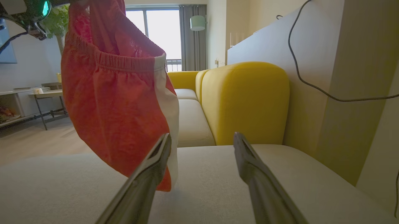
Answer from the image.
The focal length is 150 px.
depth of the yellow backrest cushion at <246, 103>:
2.2 ft
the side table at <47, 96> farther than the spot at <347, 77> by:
4.8 ft
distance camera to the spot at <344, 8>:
1.4 ft
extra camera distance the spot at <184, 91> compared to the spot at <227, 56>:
1.8 ft
